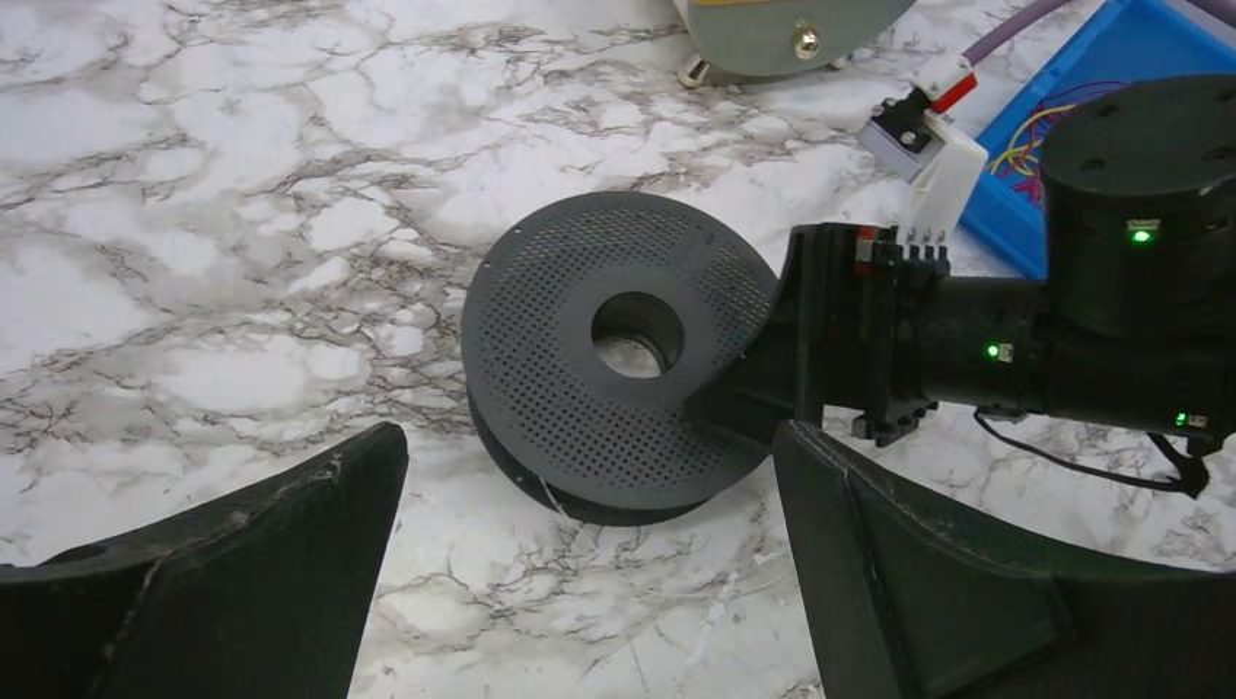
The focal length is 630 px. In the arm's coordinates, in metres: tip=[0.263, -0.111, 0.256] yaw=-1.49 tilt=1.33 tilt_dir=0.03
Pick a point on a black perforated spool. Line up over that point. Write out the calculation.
Black perforated spool: pixel (585, 425)
Going straight down, the gripper lands at: (534, 572)
Gap right in the image ~ 0.019 m
Gap up in the image ~ 0.066 m
Image right, in the arm's axes = (cos(yaw), sin(yaw)) = (cos(-1.49), sin(-1.49)) = (0.081, -0.997)
Image up, in the arm's axes = (-sin(yaw), cos(yaw)) = (0.997, 0.081)
Move = gap right * image right + gap up * image up = 0.019 * (0.081, -0.997) + 0.066 * (0.997, 0.081) = (0.067, -0.014) m
Target = tip + move = (0.263, -0.111) + (0.067, -0.014) = (0.330, -0.125) m
Length of the move = sqrt(0.067**2 + (-0.014)**2) = 0.068 m
Already lined up (within 0.02 m)? 0.068 >= 0.02, so no
